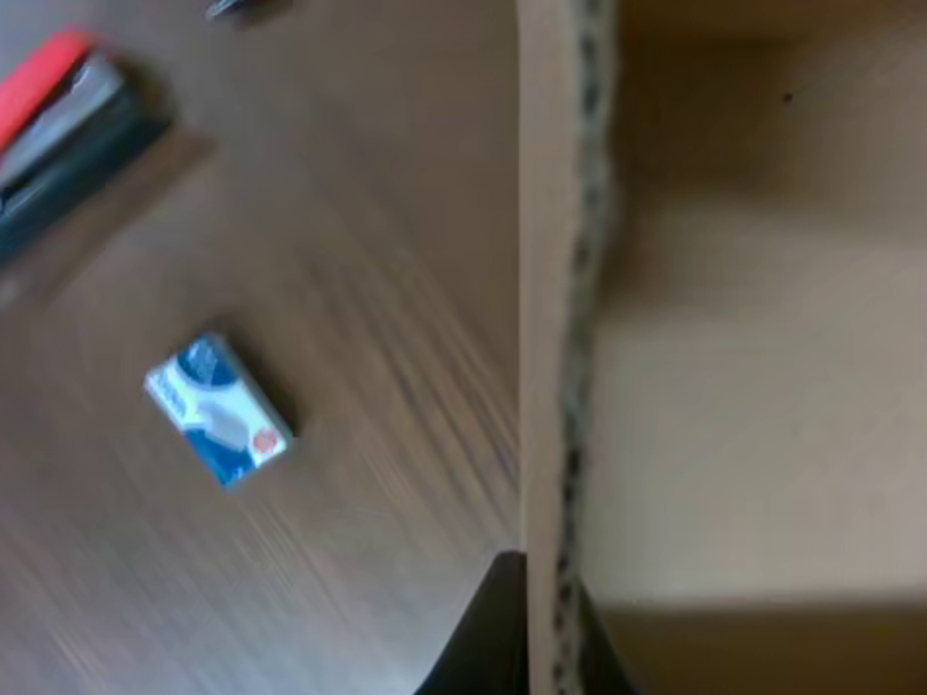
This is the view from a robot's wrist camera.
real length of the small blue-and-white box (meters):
0.052
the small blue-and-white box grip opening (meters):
0.032
